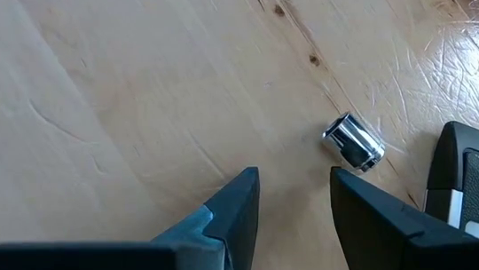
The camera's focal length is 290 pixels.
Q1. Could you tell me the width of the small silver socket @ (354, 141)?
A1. 1.5 centimeters

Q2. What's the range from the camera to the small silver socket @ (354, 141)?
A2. 11.4 centimeters

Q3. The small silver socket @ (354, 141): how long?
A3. 2.4 centimeters

